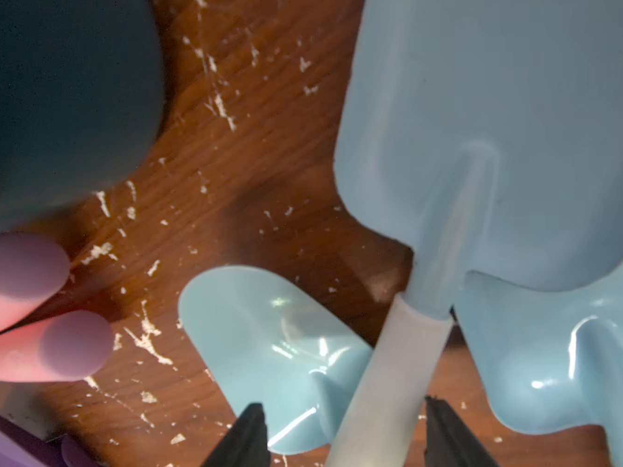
**Question:** What is the remaining forward travel for the fingers to reach the turquoise shovel at pixel column 502, row 107 in inches? Just the number.
**Answer:** 0.7

**Question:** Does the ray from the fingers go within 2 in of the turquoise shovel at pixel column 502, row 107? True or false?
**Answer:** false

